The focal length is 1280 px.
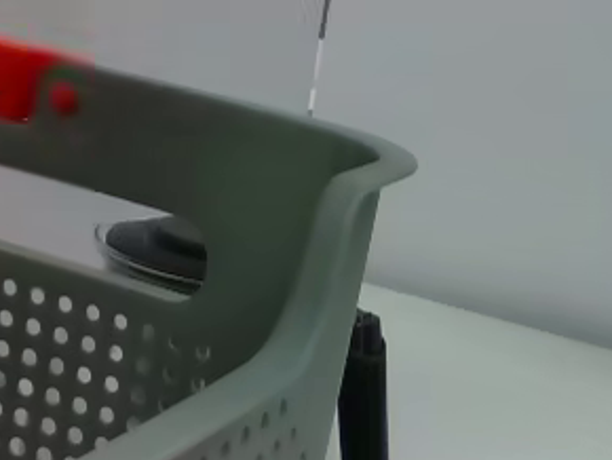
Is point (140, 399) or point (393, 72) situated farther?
point (393, 72)

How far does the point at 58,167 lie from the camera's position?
394 millimetres

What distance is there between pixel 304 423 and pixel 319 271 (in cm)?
4.9

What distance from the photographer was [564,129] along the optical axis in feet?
2.702

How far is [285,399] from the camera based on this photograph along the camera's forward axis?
0.289 metres

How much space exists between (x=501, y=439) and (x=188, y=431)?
43.8 centimetres

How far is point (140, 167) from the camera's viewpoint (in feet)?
1.255

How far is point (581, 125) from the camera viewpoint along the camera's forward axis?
2.688ft

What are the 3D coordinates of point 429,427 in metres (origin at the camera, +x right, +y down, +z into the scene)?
(0.063, 0.101, 0.649)

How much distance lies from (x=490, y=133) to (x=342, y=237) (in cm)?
58.2

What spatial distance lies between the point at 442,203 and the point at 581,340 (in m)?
0.131

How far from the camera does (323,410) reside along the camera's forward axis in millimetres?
320

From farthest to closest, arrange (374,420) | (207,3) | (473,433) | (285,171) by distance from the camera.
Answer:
(207,3) > (473,433) > (374,420) > (285,171)

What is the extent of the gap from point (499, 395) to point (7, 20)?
14.05 inches

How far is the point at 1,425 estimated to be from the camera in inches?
16.27

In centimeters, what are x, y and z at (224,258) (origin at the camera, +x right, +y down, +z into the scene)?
(-2.3, 0.8, 37.3)

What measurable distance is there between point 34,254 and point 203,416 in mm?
183

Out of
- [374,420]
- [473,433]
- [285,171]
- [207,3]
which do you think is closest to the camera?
[285,171]

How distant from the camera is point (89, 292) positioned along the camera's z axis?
1.304ft

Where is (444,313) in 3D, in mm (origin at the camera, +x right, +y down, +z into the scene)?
(91, 55, 843)

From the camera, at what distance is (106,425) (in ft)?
1.302

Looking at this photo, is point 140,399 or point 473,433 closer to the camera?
point 140,399

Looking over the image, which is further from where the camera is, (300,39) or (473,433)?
(300,39)
